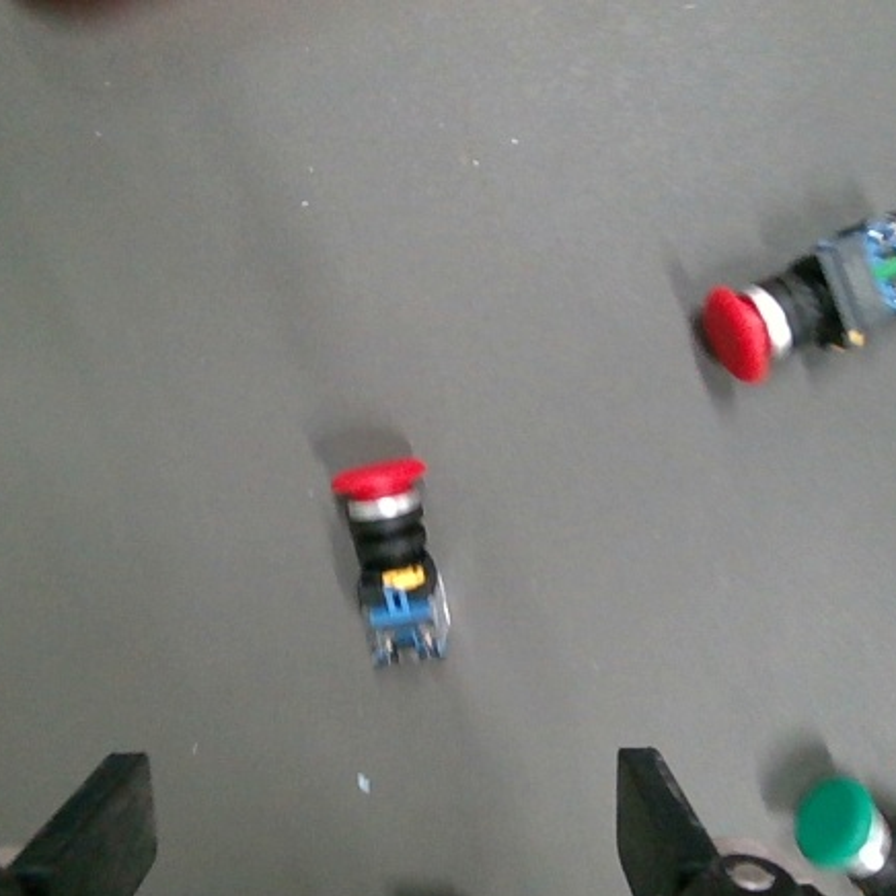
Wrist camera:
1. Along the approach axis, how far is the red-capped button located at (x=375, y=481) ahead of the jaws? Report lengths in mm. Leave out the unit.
140
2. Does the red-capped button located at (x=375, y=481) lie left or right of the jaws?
left
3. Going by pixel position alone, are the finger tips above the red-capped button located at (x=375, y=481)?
no
